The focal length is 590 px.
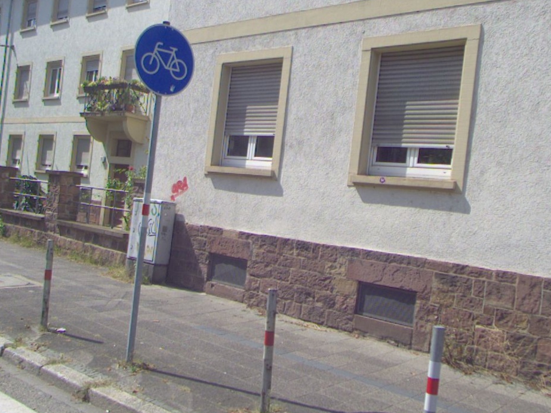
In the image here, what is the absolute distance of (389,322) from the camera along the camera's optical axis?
6931 millimetres

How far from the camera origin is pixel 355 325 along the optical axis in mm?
7182

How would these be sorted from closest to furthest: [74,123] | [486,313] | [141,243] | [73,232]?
1. [486,313]
2. [141,243]
3. [73,232]
4. [74,123]

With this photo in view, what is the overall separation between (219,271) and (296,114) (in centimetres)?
259

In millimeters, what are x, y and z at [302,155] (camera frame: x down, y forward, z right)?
(-661, 8030, 374)

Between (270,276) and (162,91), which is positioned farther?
(270,276)

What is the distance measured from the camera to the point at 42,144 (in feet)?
81.7

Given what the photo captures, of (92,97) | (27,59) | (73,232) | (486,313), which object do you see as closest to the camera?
(486,313)

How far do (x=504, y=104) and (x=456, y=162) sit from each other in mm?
760

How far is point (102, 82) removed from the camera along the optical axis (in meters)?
19.9

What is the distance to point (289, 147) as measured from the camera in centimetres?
820

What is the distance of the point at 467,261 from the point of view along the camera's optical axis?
6451 mm

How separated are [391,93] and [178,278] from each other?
4354 mm

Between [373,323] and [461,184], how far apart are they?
1880mm

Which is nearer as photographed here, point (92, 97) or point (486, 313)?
point (486, 313)

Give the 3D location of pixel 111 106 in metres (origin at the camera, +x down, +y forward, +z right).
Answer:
(-3.24, 19.83, -5.52)

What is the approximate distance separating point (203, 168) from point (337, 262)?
2.94 metres

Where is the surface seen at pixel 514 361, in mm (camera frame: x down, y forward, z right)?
(1507, 5913, 2400)

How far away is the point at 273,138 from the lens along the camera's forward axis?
8.98 m

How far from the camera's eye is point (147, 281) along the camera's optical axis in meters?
9.14

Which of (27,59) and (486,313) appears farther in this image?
(27,59)

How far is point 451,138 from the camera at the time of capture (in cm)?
681

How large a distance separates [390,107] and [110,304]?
14.2 feet
